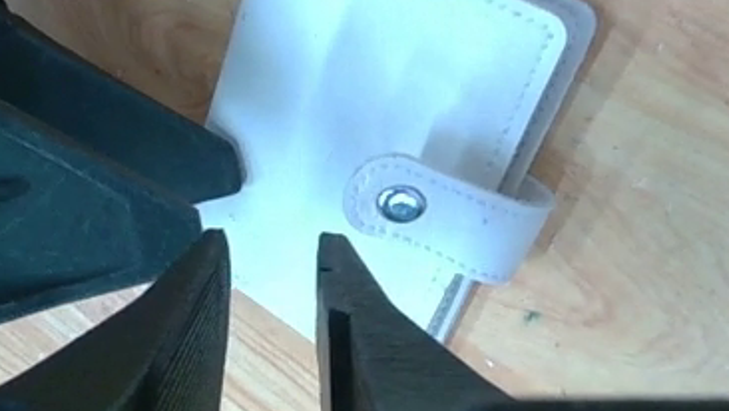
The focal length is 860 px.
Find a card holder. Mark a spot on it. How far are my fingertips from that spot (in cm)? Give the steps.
Where the fingertips would meet: at (274, 254), depth ≈ 14.9 cm
Card holder: at (407, 50), depth ≈ 18.3 cm
Ahead = object depth − fingertip depth = 18.3 − 14.9 = 3.4 cm
Right of the fingertips ≈ 2.7 cm
Down from the fingertips ≈ -3.9 cm
Straight-line distance = √(ahead² + right² + down²) = √(3.4² + 2.7² + (-3.9)²) = 5.8 cm
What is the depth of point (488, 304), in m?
0.21
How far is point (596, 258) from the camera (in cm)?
19.4
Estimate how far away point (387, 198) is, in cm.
19.0
